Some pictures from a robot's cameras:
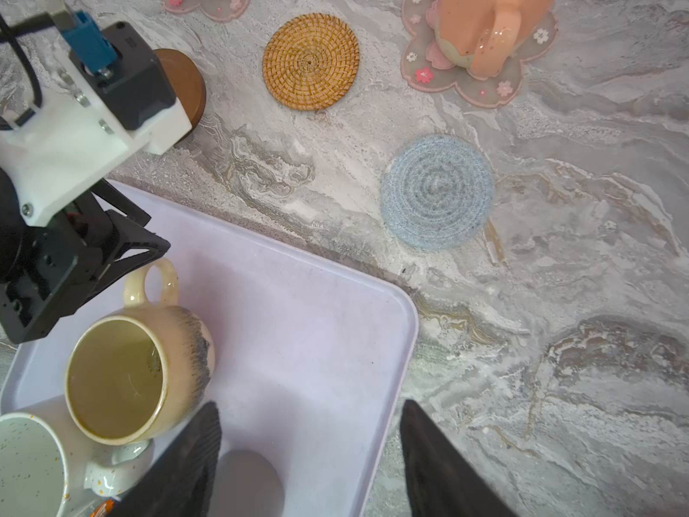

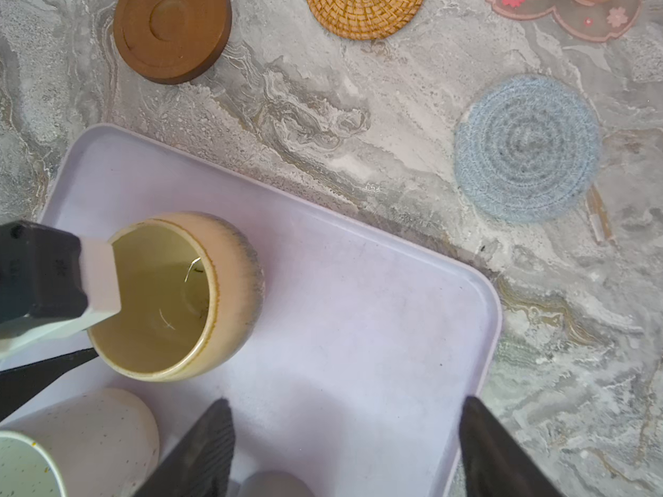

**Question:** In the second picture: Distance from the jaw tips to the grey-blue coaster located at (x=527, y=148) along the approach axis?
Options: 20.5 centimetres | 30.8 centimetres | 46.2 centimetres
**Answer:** 20.5 centimetres

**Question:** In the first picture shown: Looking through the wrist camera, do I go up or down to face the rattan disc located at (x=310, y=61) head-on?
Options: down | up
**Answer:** up

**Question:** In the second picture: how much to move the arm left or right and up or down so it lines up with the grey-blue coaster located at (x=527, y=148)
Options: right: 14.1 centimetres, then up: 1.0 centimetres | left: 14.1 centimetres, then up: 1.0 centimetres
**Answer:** right: 14.1 centimetres, then up: 1.0 centimetres

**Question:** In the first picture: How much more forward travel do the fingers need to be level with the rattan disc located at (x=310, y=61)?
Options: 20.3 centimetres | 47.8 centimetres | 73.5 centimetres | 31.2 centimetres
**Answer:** 31.2 centimetres

